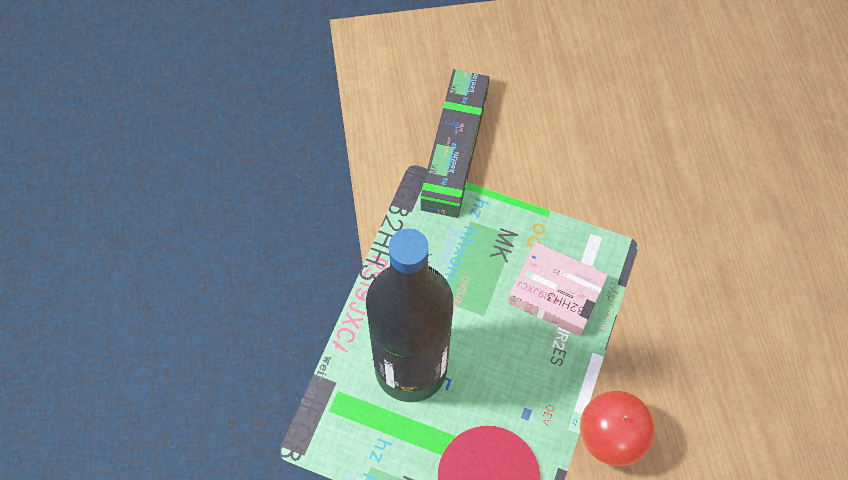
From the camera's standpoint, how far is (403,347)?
794 millimetres

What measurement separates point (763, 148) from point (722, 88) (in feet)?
0.299

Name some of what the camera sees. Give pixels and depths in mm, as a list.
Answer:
- bottle [410, 320]: 765 mm

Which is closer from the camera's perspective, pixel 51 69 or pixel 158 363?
pixel 158 363

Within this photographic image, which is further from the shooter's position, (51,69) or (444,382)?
(51,69)

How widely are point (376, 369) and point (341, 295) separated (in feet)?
2.567

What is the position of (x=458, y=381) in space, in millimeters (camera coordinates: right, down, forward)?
(36, 147, 962)

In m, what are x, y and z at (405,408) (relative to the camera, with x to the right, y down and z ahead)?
(-0.019, 0.172, 0.950)

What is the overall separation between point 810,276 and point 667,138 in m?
0.223

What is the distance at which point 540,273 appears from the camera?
98.6cm

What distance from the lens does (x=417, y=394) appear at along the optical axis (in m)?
0.928

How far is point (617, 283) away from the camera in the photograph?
1.010 metres

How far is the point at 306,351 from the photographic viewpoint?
1.648 meters

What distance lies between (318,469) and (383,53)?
508mm

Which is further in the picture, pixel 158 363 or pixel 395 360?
pixel 158 363

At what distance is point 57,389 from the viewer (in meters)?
1.616

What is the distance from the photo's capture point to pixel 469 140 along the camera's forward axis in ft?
3.420

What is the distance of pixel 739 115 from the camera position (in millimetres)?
1103
